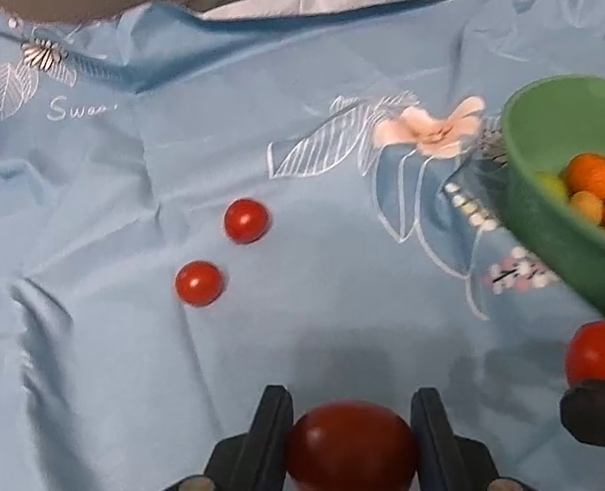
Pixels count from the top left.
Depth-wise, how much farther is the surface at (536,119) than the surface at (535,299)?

0.07 meters, approximately.

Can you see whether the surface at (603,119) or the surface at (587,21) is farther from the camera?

The surface at (587,21), by depth.

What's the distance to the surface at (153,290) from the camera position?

Looks like 0.29 meters.

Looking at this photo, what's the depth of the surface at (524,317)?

About 0.22 meters from the camera.

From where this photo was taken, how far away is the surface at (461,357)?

I'd estimate 0.23 meters.

